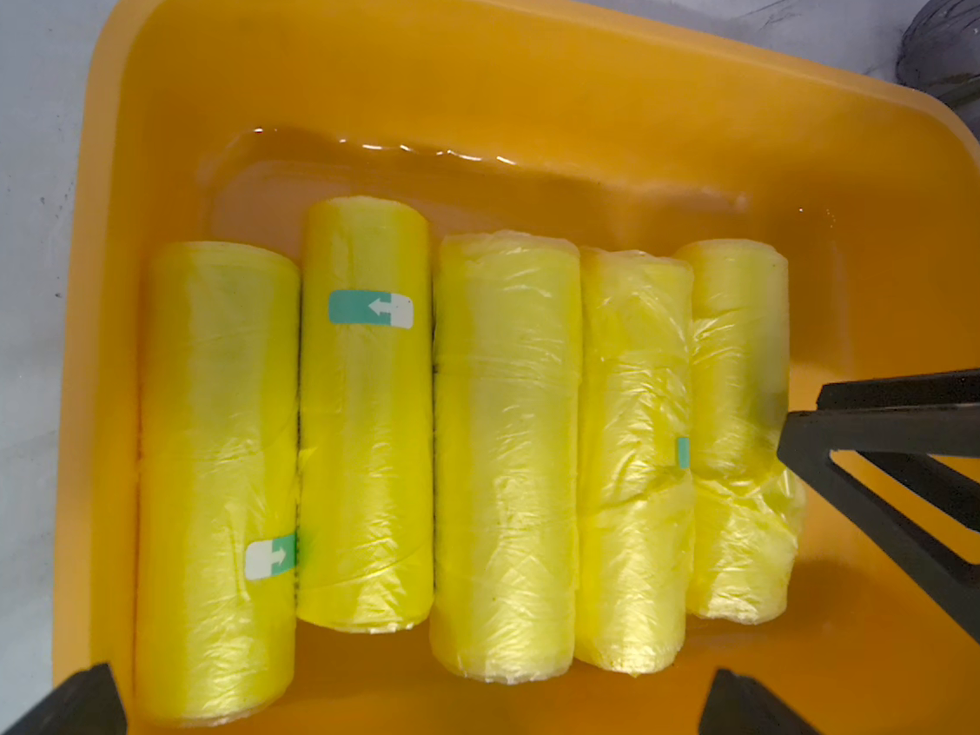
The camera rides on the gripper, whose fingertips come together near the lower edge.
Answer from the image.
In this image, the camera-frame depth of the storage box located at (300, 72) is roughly 8 in.
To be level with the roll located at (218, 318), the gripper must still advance 3 in.
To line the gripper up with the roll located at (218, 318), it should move 2 in left and 1 in up.
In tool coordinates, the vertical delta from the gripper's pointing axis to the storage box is 3 in up.
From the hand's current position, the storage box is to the left.
